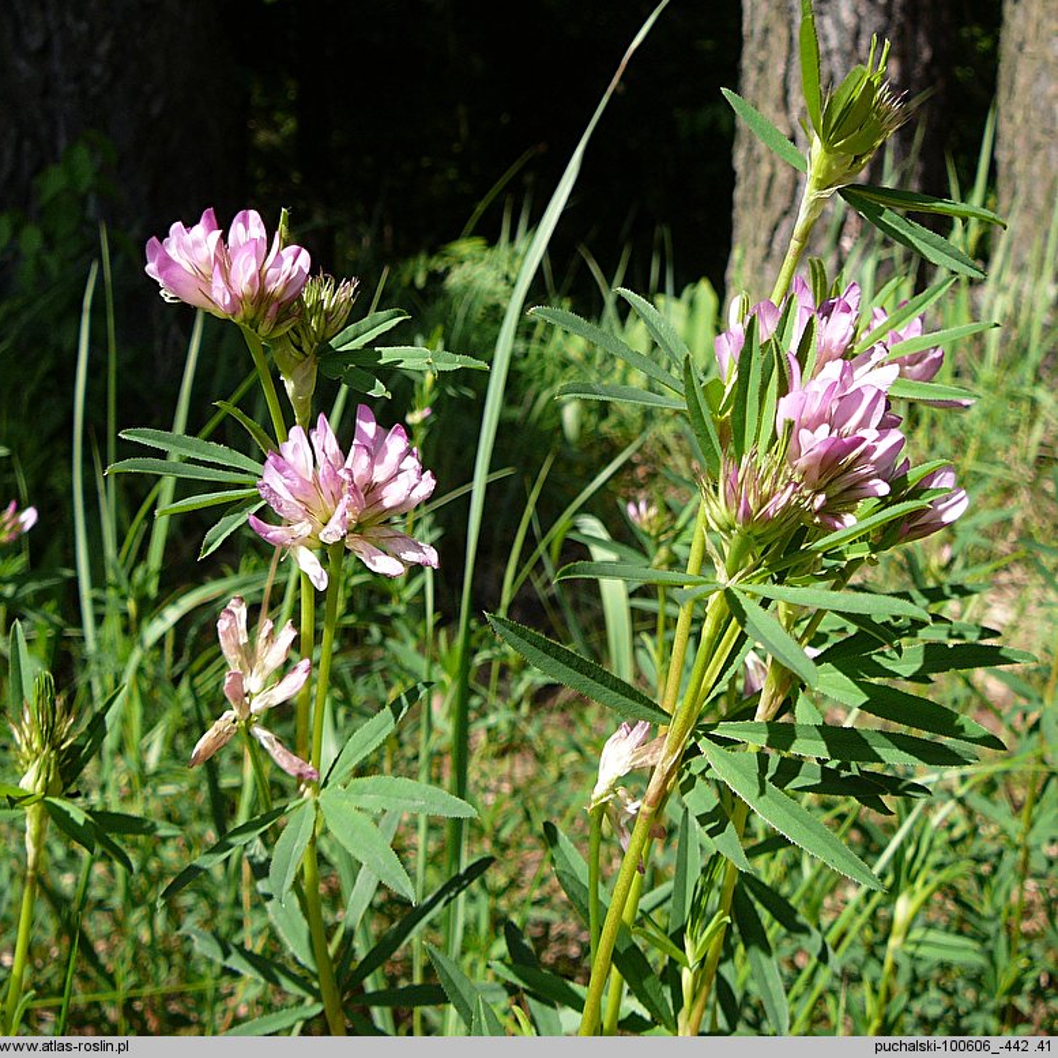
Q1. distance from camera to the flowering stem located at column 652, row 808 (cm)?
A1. 28.5 cm

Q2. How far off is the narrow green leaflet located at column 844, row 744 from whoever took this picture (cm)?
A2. 27.9 cm

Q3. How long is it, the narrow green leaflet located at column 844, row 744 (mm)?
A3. 44 mm

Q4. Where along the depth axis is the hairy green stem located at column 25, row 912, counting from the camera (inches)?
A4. 12.6 in

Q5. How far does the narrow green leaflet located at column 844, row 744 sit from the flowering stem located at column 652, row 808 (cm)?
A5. 3.4 cm

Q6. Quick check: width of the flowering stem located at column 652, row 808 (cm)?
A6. 0.3 cm

